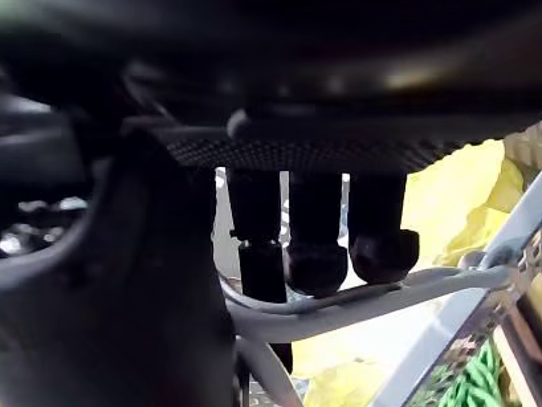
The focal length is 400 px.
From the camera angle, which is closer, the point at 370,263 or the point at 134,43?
the point at 134,43

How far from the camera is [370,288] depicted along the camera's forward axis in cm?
11.7

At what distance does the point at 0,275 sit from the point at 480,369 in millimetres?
635

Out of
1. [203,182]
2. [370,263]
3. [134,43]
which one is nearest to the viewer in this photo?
[134,43]

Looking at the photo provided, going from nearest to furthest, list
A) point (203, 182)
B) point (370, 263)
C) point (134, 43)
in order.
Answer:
point (134, 43)
point (203, 182)
point (370, 263)

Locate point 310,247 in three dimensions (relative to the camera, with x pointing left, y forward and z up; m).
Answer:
(-0.012, 0.120, -0.013)

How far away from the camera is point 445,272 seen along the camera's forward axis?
133mm

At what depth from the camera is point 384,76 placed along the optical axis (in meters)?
0.05

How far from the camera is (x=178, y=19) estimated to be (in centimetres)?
4.3

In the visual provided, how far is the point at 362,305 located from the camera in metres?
0.12

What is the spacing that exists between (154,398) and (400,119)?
0.06m

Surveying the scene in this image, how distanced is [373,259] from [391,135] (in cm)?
6.6

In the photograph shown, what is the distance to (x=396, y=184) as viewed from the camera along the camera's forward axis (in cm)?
11.0

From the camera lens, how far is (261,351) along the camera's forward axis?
99mm

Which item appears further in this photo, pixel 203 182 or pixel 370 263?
pixel 370 263

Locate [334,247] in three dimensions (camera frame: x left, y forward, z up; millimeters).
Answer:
(-19, 120, -13)

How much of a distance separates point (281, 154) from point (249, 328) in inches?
2.11

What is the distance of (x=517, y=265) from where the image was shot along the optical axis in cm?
16.3

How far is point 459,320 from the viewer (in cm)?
16.5

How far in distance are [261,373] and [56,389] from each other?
0.177 feet

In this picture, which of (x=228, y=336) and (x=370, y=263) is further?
(x=370, y=263)

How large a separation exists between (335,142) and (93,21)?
0.03 meters

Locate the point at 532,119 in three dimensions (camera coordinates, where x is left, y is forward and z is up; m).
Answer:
(-0.039, 0.057, 0.013)
